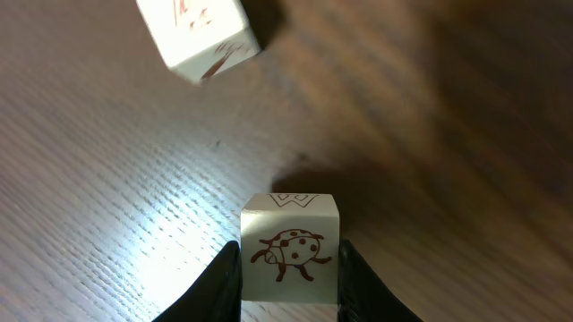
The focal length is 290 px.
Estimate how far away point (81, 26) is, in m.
0.132
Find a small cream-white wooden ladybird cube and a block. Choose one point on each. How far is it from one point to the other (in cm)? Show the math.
Small cream-white wooden ladybird cube: pixel (289, 220), depth: about 8.9 cm
Block: pixel (200, 29), depth: about 9.5 cm
Difference in the image plane: about 6.8 cm
Depth difference = 9.5 - 8.9 = 0.6 cm
Distance = sqrt(difference in the image plane^2 + depth difference^2) = sqrt(6.8^2 + 0.6^2) = 6.8 cm
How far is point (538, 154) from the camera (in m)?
0.120
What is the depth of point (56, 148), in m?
0.135
